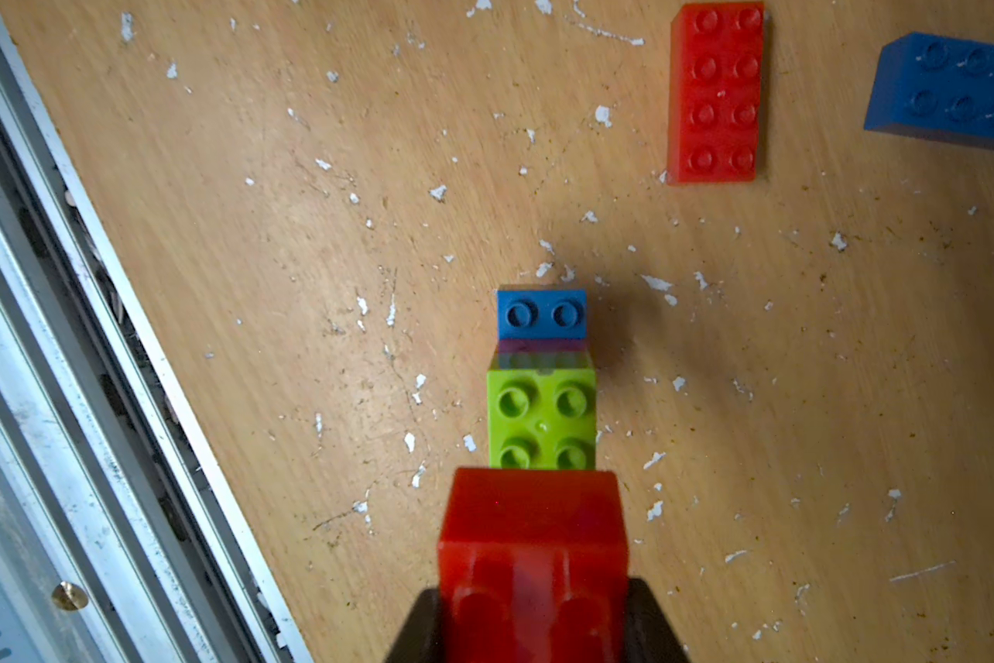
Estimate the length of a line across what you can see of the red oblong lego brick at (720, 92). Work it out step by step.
True size ≈ 3.4 cm
Edge pixels: (670, 91), (760, 94)
Size in pixels = √((760 − 670)² + (94 − 91)²) = 90 px
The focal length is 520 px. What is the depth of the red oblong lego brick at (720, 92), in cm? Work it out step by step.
Depth = focal length × true size ÷ size in pixels = 520 × 3.4 ÷ 90 = 19.6 cm
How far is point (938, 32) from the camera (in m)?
0.214
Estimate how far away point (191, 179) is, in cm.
23.9
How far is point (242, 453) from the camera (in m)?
0.261
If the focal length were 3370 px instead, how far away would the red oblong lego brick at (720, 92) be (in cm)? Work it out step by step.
Depth = focal length × true size ÷ size in pixels = 3370 × 3.4 ÷ 90 = 127.3 cm
